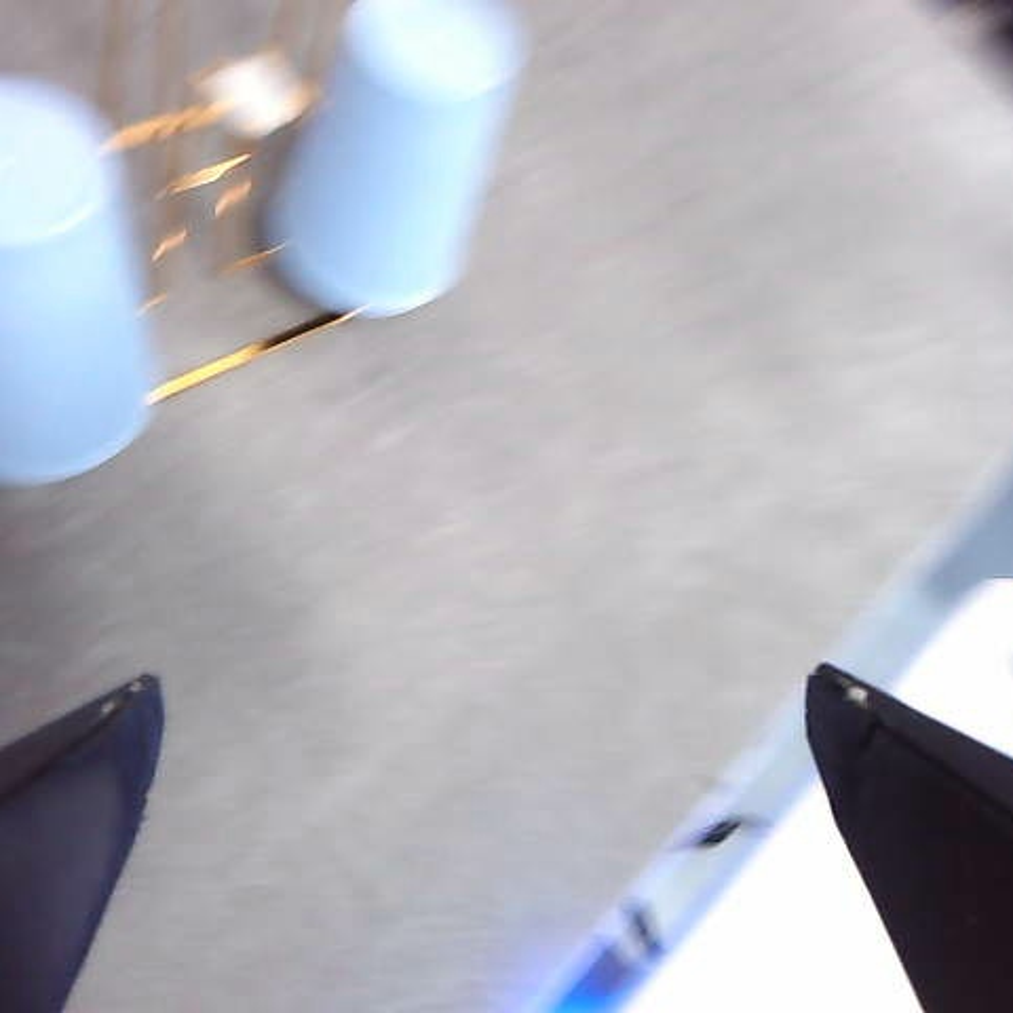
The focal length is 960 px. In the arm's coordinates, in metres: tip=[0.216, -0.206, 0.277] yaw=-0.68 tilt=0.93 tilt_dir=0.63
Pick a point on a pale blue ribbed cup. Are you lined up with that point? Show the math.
Pale blue ribbed cup: pixel (22, 332)
Spot straight below the gripper: (251, 932)
Error right in the picture ≈ -0.101 m
Error up in the picture ≈ 0.150 m
Picture right, in the arm's axes = (cos(yaw), sin(yaw)) = (cos(-0.68), sin(-0.68)) = (0.778, -0.629)
Picture up, in the arm's axes = (-sin(yaw), cos(yaw)) = (0.629, 0.778)
Move = error right × picture right + error up × picture up = -0.101 × (0.778, -0.629) + 0.150 × (0.629, 0.778) = (0.016, 0.180) m
Goal = tip + move = (0.216, -0.206) + (0.016, 0.180) = (0.232, -0.026) m
Distance to move = √(0.016² + 0.180²) = 0.181 m
Lined up (within 0.02 m)? 0.181 ≥ 0.02, so no
